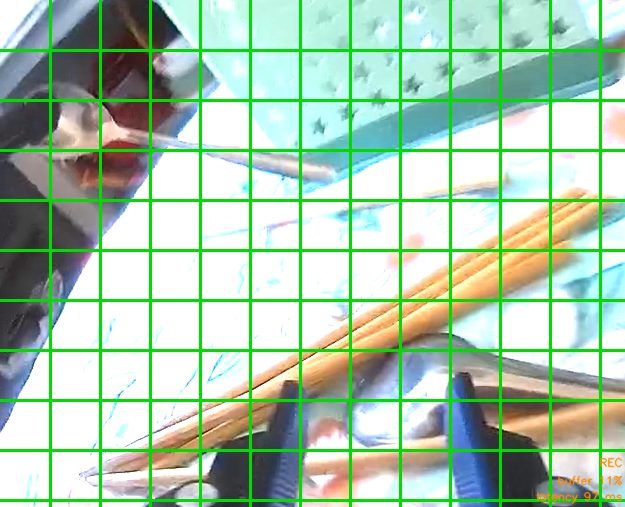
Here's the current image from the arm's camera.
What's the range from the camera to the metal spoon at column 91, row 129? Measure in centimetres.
25.2 centimetres
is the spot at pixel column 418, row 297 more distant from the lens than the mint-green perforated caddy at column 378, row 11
no
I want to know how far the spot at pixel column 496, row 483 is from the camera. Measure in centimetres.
7.8 centimetres
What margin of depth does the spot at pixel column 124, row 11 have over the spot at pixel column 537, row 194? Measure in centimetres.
83.3 centimetres
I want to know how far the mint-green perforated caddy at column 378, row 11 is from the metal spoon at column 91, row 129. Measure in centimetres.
15.2 centimetres
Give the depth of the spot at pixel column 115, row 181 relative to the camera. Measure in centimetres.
95.0 centimetres
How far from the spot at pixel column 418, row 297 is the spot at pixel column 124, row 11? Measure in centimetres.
109.0 centimetres
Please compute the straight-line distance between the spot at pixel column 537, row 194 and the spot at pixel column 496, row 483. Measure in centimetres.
14.0 centimetres
